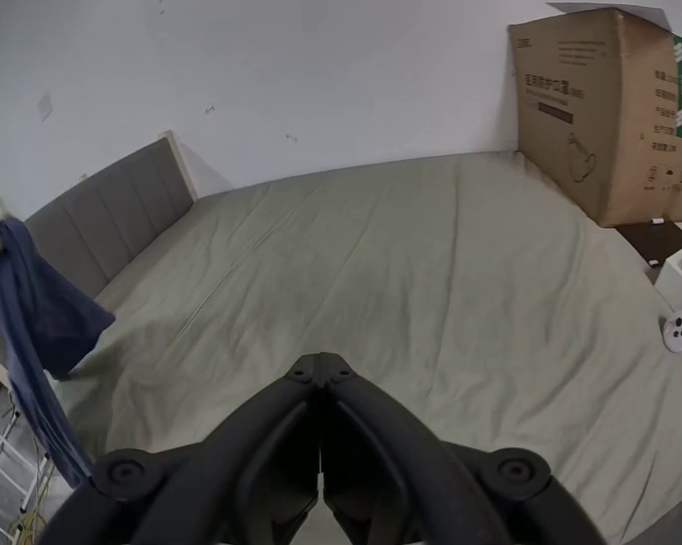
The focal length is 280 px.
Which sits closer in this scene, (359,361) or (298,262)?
(359,361)

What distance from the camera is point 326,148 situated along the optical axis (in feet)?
3.506

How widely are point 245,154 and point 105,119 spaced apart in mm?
940

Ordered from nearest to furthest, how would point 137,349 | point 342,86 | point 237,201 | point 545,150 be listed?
point 137,349
point 545,150
point 342,86
point 237,201

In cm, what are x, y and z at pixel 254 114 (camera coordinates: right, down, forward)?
(-35.2, -65.2, 100.1)

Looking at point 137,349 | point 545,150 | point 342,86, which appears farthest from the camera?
point 342,86

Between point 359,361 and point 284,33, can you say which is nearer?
point 359,361

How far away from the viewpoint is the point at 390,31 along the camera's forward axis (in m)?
0.739

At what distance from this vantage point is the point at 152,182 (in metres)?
0.977

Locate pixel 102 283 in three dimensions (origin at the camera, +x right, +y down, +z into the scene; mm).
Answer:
(-828, 64, 753)

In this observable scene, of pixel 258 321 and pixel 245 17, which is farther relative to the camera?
pixel 245 17

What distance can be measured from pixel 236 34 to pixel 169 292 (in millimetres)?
996

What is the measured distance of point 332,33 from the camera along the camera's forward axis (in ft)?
2.509

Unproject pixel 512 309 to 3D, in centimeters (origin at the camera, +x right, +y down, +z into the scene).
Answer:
(27.9, 6.6, 40.6)

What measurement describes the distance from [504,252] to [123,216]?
1210 millimetres

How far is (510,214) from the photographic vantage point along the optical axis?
1.982 feet

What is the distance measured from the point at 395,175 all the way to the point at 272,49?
2.237ft

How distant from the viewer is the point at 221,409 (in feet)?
1.216

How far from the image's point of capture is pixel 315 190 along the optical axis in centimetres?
96.0

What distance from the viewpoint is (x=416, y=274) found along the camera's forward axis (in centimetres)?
52.0

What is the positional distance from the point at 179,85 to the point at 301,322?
3.941 feet

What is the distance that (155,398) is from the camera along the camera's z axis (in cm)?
39.2

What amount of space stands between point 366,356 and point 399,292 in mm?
140
